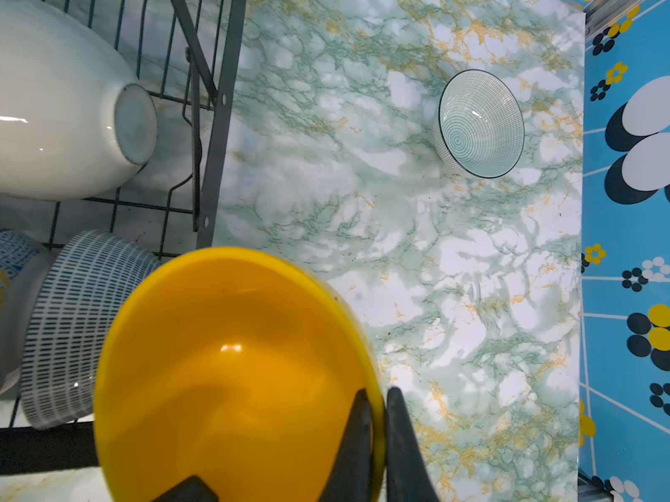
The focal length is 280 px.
camera-to-point at column 565, row 288 distance:
38.1 cm
spatial distance the bench @ column 427, row 283 to the point at column 300, row 208:
17.2 cm
farther of the point at column 140, row 312 and the point at column 566, row 269:
the point at column 566, row 269
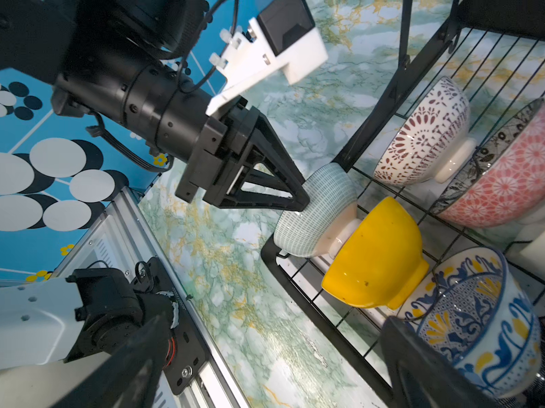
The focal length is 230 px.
camera-to-pink-red bowl @ column 515, row 165 distance:
16.9 cm
spatial distance the teal-dashed bowl @ column 317, row 207 to the pink-red bowl @ column 515, row 165:
14.6 cm
farther of the teal-dashed bowl @ column 317, row 207 and the yellow bowl @ column 378, row 253:
the teal-dashed bowl
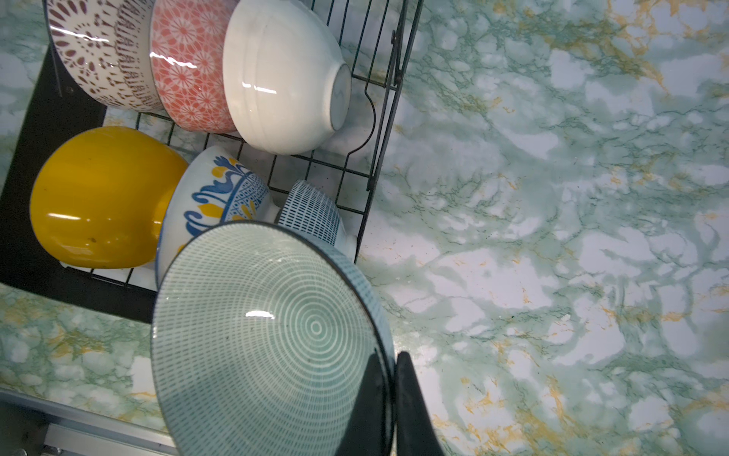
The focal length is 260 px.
camera-to-cream bowl @ column 276, row 79 distance:
17.5 cm
spatial distance the cream bowl @ column 276, row 79 to the green-lined bowl @ column 268, row 335:
15.5 cm
farther of the yellow bowl @ column 103, row 198 and the point at column 656, row 350:
the point at column 656, row 350
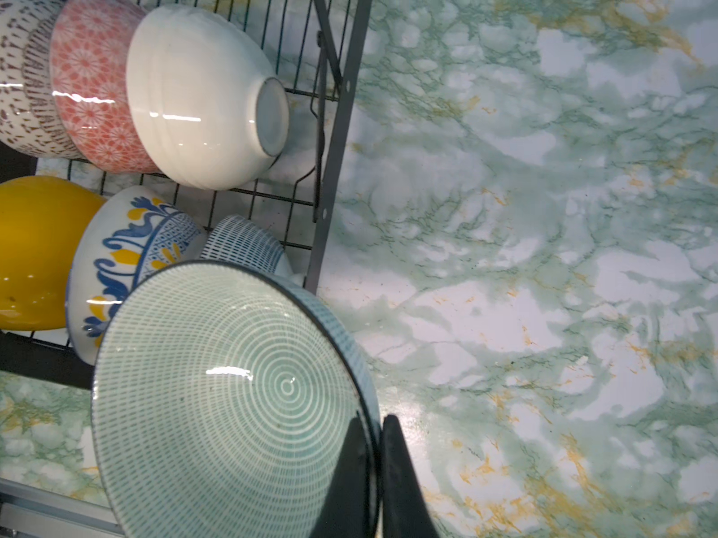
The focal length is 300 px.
camera-to-point at column 712, row 326 distance:
26.7 cm
spatial distance the pale green ringed ceramic bowl @ column 231, row 395 to the point at column 423, row 329:
18.5 cm
farther of the point at column 340, row 479 and the pale green ringed ceramic bowl @ column 231, row 395:
the pale green ringed ceramic bowl @ column 231, row 395
